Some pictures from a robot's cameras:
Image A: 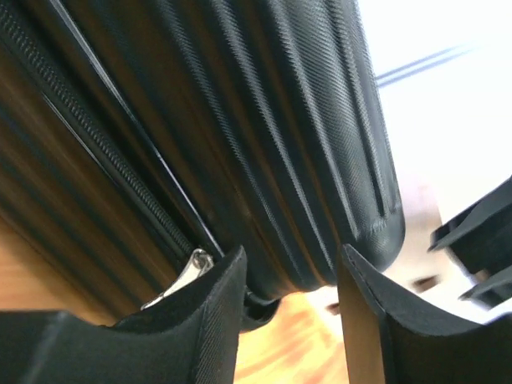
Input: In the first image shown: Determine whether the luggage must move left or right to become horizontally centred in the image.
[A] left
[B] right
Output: [B] right
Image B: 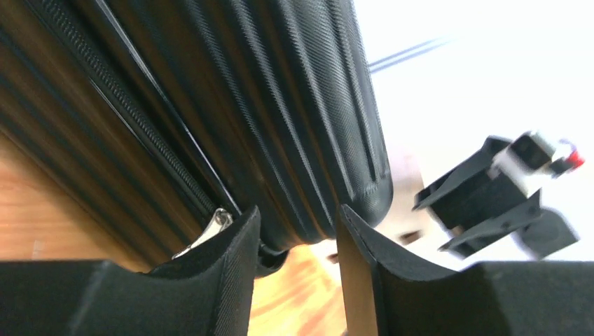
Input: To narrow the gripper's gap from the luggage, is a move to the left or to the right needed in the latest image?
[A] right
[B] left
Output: [B] left
